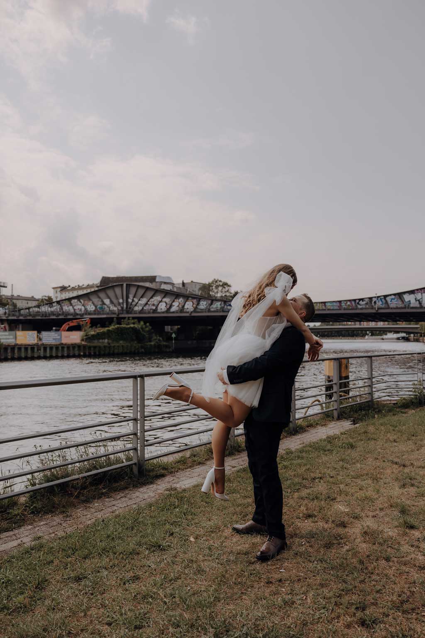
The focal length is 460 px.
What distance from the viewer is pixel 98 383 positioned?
31953 mm

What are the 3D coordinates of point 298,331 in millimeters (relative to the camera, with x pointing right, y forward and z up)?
(589, 3172, -87)

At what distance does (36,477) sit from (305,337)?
3490 mm

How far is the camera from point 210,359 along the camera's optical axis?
348cm

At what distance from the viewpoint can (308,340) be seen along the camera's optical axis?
3227 millimetres

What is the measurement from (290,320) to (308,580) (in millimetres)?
1613

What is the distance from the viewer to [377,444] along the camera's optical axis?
640 cm

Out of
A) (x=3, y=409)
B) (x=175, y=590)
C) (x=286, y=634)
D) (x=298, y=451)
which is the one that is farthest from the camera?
(x=3, y=409)

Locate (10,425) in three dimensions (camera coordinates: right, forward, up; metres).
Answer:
(-6.72, 15.40, -3.53)

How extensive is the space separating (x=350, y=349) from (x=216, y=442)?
68.2m

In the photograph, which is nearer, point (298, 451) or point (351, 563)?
point (351, 563)

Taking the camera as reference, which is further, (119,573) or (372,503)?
(372,503)

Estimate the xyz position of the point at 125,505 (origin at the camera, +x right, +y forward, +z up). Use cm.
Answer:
(-80, 430, -173)

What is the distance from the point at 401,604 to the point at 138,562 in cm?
163

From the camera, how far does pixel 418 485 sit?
15.0ft

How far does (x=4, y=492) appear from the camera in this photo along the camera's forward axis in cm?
477

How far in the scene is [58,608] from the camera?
260cm

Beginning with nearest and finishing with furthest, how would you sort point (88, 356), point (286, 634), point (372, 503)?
point (286, 634)
point (372, 503)
point (88, 356)

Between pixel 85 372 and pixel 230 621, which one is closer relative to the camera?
pixel 230 621

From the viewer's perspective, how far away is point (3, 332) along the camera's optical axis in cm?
5712

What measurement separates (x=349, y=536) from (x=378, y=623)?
42.6 inches

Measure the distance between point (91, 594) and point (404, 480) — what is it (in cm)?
329

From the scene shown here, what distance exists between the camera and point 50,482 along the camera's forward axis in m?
4.35
